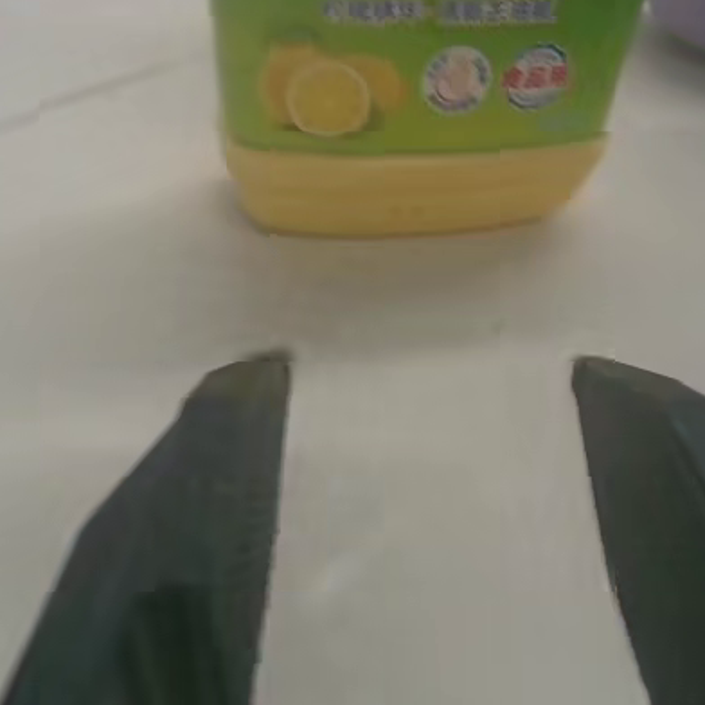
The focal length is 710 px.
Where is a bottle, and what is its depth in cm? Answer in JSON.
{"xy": [412, 101], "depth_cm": 21.0}
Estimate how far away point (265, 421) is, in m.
0.081
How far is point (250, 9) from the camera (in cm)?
19.1
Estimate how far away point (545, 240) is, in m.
0.240
